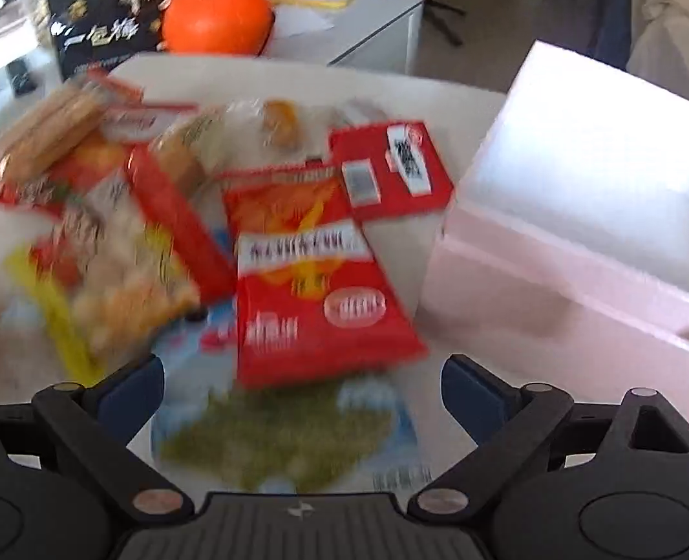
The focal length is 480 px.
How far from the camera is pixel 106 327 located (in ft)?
0.53

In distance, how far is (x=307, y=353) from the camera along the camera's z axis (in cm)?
15.5

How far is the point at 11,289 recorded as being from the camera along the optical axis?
197 mm

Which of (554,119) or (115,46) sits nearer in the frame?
(554,119)

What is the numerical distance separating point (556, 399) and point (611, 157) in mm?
259

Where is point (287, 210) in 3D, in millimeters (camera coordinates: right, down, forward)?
(-25, -30, 210)

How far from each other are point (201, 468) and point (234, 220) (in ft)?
0.36

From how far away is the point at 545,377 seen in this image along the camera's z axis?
0.563 ft

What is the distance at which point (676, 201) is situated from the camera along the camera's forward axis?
26.2 cm

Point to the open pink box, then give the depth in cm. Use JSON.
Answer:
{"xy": [618, 224], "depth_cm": 24.5}

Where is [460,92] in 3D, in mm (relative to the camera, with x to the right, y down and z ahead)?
(91, -142, 343)

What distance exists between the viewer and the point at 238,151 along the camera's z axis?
242 millimetres

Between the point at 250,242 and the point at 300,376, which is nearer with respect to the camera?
the point at 300,376

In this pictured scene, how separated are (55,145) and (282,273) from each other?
15.8cm

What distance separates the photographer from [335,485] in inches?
5.34

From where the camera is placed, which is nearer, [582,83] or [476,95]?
[582,83]

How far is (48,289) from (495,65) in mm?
1826

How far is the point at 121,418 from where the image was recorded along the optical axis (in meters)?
0.10

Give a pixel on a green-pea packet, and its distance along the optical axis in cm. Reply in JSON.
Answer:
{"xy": [282, 441], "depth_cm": 14.3}
